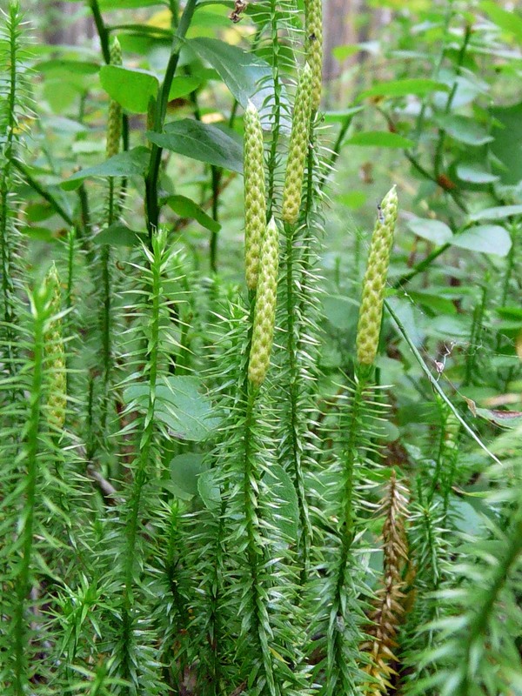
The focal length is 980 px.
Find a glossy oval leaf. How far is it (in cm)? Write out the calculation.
Location: (202, 143)
Edge pixels: (148, 130), (242, 155)
Size in pixels = sqrt((242 - 148)**2 + (155 - 130)**2) = 97 px
Actual size ~ 2.2 cm
Depth = focal length * actual size / size in pixels = 980 * 2.2 / 97 = 22.2 cm
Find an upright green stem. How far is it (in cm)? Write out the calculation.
Location: (143, 465)
Edge pixels: (129, 692), (160, 264)
Size in pixels = sqrt((160 - 129)**2 + (692 - 264)**2) = 429 px
Actual size ~ 7.3 cm
Depth = focal length * actual size / size in pixels = 980 * 7.3 / 429 = 16.7 cm
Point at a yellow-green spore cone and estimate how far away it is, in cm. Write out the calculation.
Location: (254, 194)
Edge pixels: (252, 103), (254, 288)
Size in pixels = sqrt((254 - 252)**2 + (288 - 103)**2) = 185 px
Actual size ~ 3.1 cm
Depth = focal length * actual size / size in pixels = 980 * 3.1 / 185 = 16.4 cm
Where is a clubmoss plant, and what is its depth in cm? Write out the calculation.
Location: (143, 466)
Edge pixels: (132, 692), (163, 230)
Size in pixels = sqrt((163 - 132)**2 + (692 - 230)**2) = 463 px
Actual size ~ 8.0 cm
Depth = focal length * actual size / size in pixels = 980 * 8.0 / 463 = 16.9 cm
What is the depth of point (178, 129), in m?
0.219
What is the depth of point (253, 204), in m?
0.162
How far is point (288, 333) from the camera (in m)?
0.191
